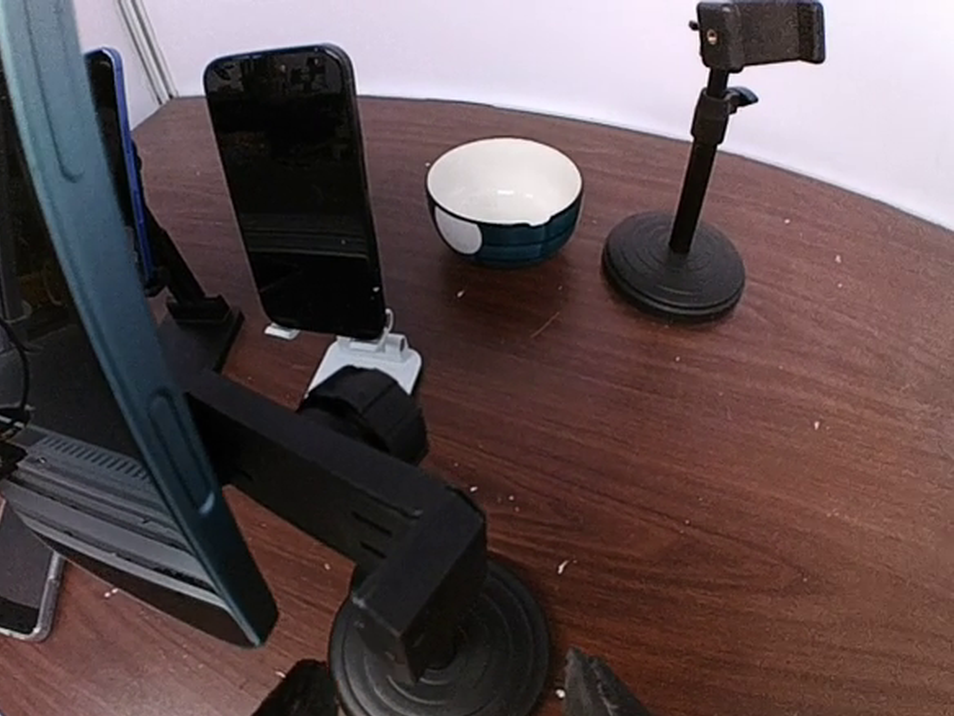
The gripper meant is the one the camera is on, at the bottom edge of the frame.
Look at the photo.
Moving straight along its axis, the tool tip reaches the level of the handset seen at column 102, row 61 after 213 mm.
To line the gripper up with the phone seen at column 285, row 105 in its own frame, it must move 112 mm up.
The small stand seen at column 672, row 265 lies roughly 353 mm from the fingertips.
The side-to-side move that centers the gripper on the phone seen at column 285, row 105 is 65 mm to the left.
